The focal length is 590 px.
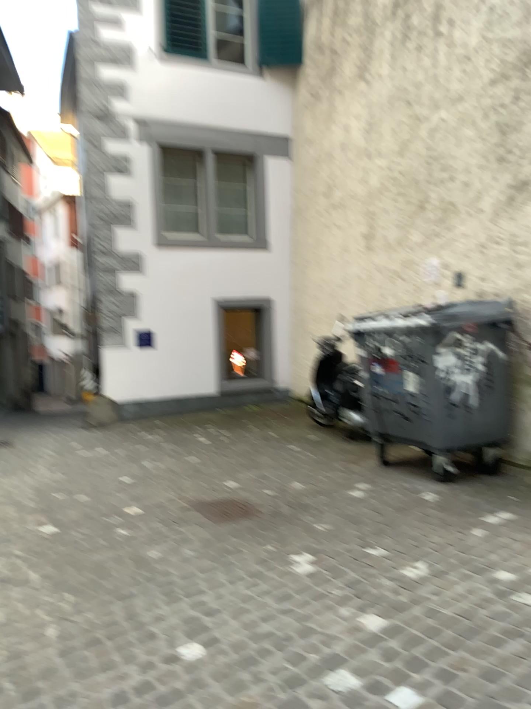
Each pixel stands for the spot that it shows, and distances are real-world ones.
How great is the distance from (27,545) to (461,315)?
3367 mm

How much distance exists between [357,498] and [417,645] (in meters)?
1.95

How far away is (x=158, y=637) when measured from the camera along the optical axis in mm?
2594

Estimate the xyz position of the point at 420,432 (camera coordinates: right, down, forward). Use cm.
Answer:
(120, 66, 452)

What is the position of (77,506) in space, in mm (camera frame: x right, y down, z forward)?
(-1391, 1190, 4363)

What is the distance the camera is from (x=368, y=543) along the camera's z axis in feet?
11.0

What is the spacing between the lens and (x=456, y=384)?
4.28 meters

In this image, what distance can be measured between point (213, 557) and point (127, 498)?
1398 mm

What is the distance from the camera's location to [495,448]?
433cm

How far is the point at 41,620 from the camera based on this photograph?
2.87m

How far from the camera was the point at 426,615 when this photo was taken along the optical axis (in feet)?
8.22

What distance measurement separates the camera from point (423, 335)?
438 centimetres

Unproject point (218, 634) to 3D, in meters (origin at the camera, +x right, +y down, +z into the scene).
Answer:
(-0.20, 1.24, 2.53)

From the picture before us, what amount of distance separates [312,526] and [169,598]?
1.13m

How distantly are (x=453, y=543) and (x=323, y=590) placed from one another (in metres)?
0.86

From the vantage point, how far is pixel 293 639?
2398mm

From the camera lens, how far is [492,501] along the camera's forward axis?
3906mm
